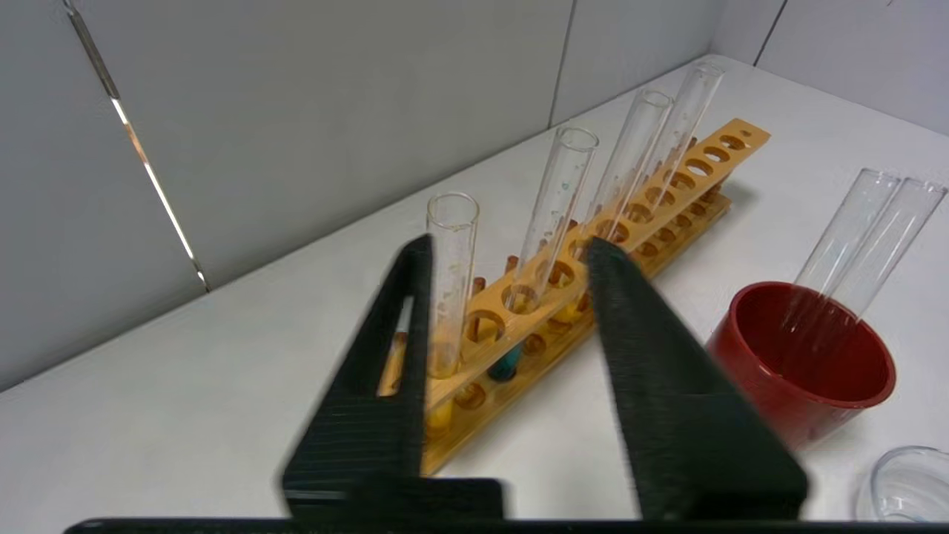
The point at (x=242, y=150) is 0.099 m above the table.
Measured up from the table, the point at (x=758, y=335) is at 0.053 m.
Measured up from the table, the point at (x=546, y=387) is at 0.000 m.
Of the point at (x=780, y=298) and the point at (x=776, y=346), the point at (x=776, y=346) is lower.
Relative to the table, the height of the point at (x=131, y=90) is 0.156 m.
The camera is 0.290 m above the table.
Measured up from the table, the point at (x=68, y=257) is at 0.069 m.
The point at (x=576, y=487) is 0.000 m above the table.
